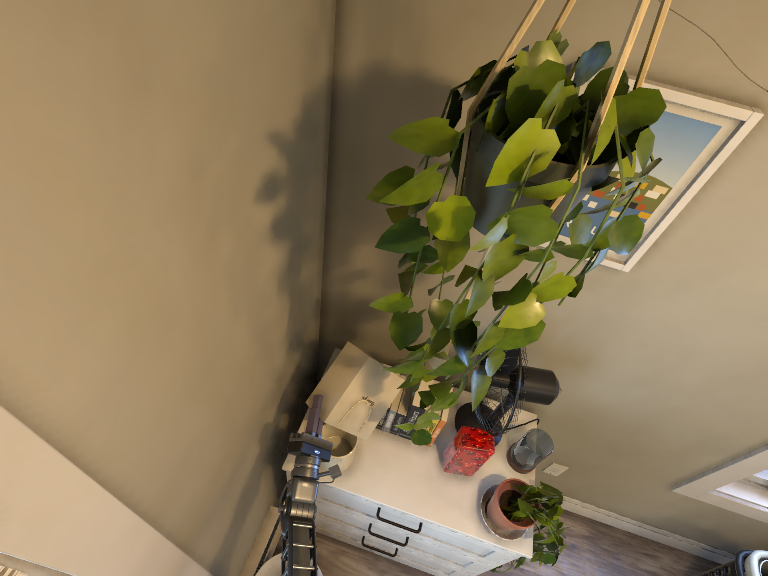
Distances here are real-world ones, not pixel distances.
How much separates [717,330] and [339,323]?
1.128m

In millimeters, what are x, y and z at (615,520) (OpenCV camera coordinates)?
(1138, 1143, 2036)

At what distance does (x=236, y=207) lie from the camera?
656mm

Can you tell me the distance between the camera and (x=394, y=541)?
1.472m

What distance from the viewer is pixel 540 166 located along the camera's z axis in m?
0.397

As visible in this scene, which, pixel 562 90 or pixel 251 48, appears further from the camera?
pixel 251 48

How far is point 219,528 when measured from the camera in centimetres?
111.4

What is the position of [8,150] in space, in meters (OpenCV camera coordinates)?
(-0.271, -0.099, 0.299)

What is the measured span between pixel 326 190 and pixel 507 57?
759 millimetres

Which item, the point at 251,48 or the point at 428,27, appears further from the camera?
the point at 428,27

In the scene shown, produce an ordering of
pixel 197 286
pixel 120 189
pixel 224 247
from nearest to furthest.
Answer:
pixel 120 189 < pixel 197 286 < pixel 224 247

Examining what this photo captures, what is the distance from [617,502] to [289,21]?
2273 millimetres

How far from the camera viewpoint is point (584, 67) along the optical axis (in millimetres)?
479

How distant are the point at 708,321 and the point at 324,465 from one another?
3.741 feet

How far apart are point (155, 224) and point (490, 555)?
144.1 cm

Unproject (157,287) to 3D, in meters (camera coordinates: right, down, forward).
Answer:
(-0.285, -0.001, 0.520)

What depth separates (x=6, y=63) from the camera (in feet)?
0.921

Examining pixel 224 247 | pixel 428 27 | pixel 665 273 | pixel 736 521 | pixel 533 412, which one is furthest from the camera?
pixel 736 521

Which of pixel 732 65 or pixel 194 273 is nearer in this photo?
pixel 194 273

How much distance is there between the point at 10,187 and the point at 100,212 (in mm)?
89

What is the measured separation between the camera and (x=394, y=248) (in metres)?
0.534

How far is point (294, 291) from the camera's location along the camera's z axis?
111.2 centimetres

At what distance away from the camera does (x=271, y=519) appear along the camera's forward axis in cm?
169.9
